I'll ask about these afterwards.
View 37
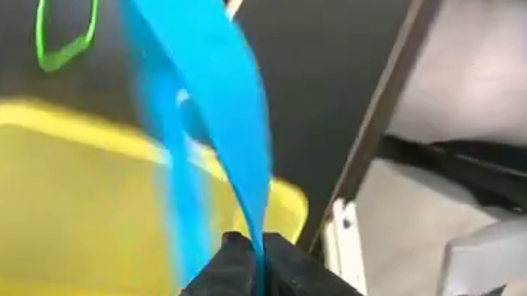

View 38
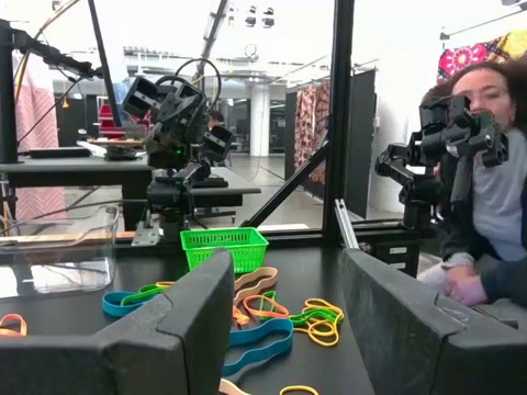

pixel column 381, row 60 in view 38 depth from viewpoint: 343.5 cm.
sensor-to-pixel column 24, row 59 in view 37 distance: 24.3 cm.
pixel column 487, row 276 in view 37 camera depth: 62.4 cm.
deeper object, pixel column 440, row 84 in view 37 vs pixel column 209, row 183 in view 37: Pixel column 440, row 84 in view 37.
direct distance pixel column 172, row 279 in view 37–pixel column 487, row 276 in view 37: 46.7 cm.
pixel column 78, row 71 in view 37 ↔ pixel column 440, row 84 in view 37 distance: 38.6 cm.
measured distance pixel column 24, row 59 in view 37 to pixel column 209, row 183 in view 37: 13.3 cm.
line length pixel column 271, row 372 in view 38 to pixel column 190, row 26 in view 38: 395.0 cm.
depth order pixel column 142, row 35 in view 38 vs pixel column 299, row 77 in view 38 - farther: Pixel column 299, row 77 in view 38.
